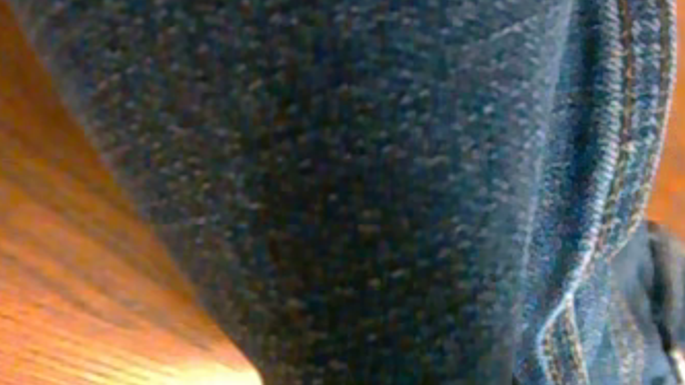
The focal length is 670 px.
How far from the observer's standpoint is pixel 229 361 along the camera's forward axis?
0.722ft

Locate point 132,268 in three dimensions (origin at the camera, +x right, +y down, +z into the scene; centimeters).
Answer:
(-5.8, 2.1, 19.8)

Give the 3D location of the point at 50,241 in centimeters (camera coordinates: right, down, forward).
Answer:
(-7.6, 1.2, 18.6)

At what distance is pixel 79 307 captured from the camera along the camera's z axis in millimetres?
194

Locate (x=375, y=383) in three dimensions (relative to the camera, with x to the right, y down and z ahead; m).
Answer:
(0.004, 0.020, 0.072)

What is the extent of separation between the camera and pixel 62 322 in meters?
0.194

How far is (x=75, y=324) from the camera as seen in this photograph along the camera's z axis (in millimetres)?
196

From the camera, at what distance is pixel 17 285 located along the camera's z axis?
7.31 inches

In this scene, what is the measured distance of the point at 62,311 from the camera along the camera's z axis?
0.193 meters

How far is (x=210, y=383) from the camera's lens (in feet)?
0.720

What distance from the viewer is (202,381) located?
218 millimetres

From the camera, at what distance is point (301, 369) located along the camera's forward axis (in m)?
0.075
